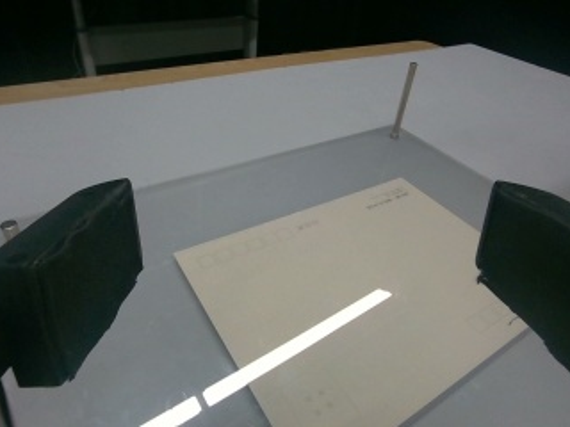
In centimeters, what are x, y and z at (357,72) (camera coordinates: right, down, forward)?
(9.5, -18.8, 51.1)

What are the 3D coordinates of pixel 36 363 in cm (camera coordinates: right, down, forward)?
(-4.0, 2.4, 6.1)

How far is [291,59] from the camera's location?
587mm

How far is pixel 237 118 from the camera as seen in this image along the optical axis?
0.363m

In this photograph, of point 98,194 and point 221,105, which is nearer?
point 98,194

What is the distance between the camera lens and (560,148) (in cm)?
38.2

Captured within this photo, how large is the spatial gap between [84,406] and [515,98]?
21.55 inches

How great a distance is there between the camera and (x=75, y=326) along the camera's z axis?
65mm

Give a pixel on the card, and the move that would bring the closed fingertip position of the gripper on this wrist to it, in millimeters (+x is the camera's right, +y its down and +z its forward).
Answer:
(325,267), offset (18, 35, 112)

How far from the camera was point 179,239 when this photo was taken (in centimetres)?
22.6

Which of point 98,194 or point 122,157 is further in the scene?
point 122,157

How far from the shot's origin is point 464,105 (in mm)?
450

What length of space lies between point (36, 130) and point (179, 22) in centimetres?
166.8

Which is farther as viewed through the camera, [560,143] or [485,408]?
[560,143]

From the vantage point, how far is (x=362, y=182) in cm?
29.5

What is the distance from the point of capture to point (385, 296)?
0.680 ft

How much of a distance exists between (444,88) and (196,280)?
43.1 cm
